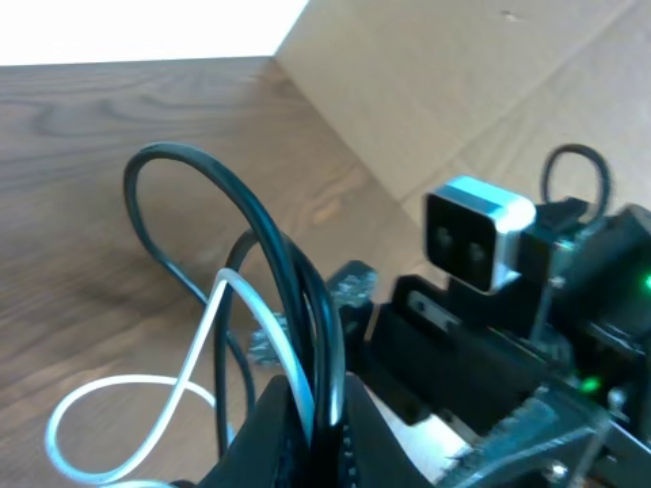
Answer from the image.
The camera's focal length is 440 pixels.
In camera coordinates, the point at <564, 88> has a depth of 70.7 centimeters.
The camera is separated from the point at <134, 107> by 58.3 centimeters.
The z-distance from the camera to the point at <37, 359> is 34.8 centimeters.
The range from the camera to the point at <643, 83> is 66.1 centimeters.
Between the point at <320, 176> and the point at <45, 87>, the lens is nearest to the point at <45, 87>.
In the real scene, the point at <320, 176> and the point at <4, 67> are separated by 46.8 centimeters, point to point.
In this image, the depth of the point at <4, 67> is roughly 48.5 centimeters.
